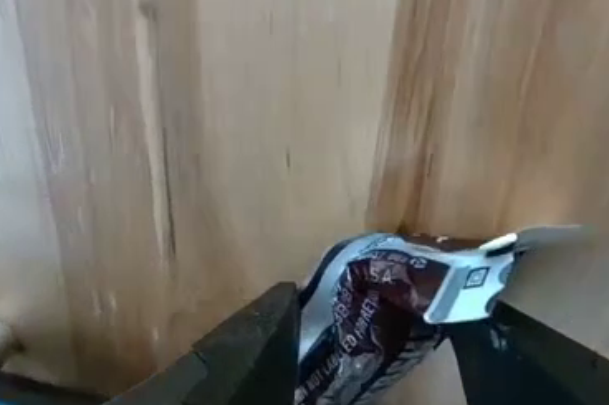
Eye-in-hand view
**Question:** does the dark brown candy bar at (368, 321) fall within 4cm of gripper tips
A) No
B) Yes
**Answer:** B)

